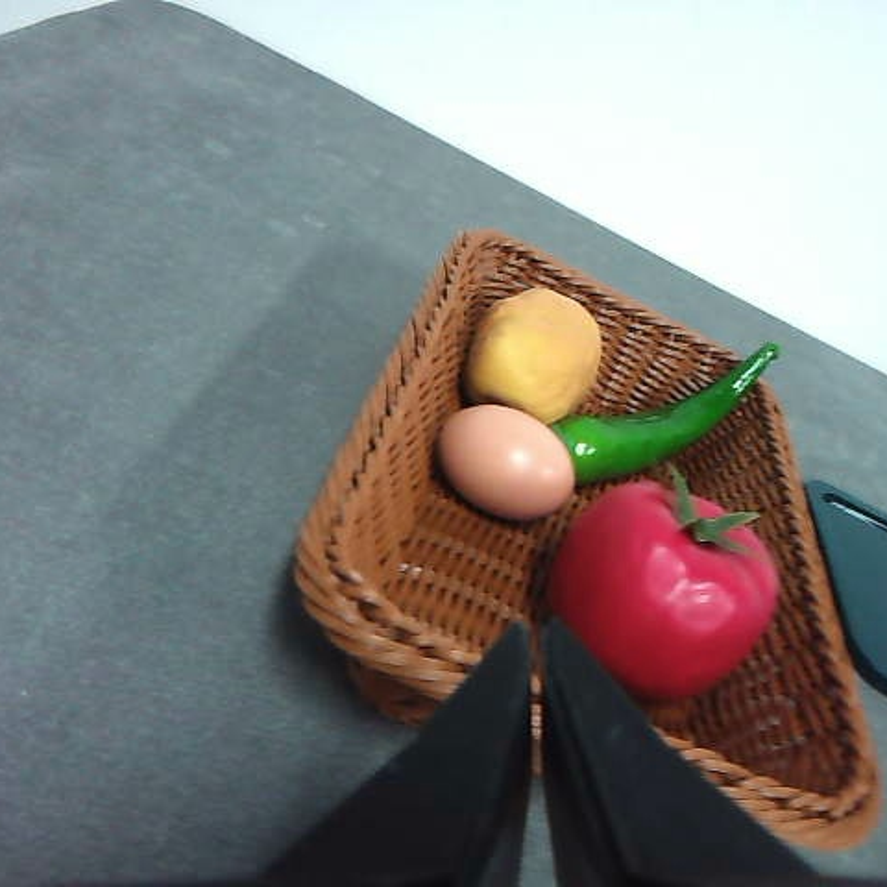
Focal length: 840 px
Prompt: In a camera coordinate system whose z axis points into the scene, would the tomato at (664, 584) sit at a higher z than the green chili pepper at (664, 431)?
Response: no

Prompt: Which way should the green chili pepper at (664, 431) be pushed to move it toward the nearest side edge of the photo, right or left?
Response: right

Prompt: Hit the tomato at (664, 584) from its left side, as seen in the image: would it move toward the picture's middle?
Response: no

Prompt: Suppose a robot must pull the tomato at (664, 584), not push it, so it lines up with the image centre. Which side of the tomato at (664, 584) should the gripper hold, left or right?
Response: left

